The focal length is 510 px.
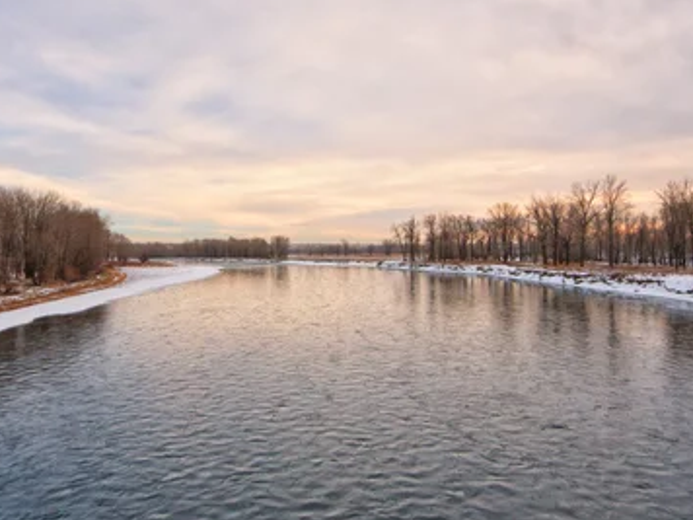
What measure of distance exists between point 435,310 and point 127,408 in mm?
29794

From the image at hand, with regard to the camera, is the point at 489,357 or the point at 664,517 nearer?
the point at 664,517

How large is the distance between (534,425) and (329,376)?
24.9 feet

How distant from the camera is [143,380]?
18.7 meters

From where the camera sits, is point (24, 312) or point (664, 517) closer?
point (664, 517)

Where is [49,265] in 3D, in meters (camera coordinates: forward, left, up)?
(65.07, 40.00, -0.84)

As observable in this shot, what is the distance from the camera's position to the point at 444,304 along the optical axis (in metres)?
46.2

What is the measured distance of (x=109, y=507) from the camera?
9.57 meters

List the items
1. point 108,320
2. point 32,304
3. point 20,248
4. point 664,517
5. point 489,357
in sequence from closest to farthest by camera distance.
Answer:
point 664,517 → point 489,357 → point 108,320 → point 32,304 → point 20,248

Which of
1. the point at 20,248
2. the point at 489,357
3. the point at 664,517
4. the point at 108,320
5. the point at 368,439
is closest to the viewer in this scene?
the point at 664,517

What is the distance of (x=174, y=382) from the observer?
18.4m

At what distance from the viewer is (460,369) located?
69.4ft

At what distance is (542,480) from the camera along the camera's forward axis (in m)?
11.2

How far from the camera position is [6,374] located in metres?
19.6

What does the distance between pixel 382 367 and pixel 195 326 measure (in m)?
15.8

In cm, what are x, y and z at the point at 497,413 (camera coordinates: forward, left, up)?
(1547, -433, -447)

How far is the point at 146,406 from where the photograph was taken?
15.7 metres

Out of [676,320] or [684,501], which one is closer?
[684,501]

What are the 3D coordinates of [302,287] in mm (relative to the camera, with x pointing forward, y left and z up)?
(70073, 6286, -3748)

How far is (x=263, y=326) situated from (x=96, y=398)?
16465 millimetres

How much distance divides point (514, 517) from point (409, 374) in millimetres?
10423

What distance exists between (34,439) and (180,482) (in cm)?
513

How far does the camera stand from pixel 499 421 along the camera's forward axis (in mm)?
14798
